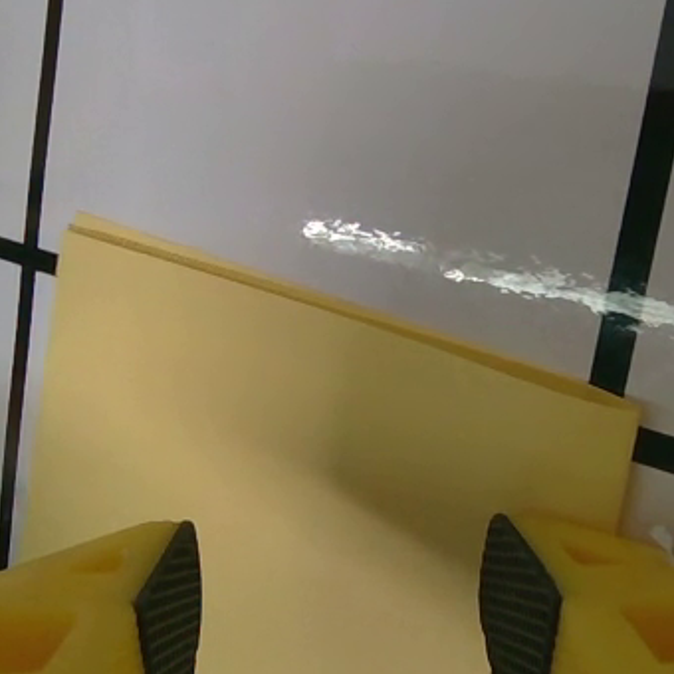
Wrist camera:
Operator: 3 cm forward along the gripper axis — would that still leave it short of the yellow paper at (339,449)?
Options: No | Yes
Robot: No
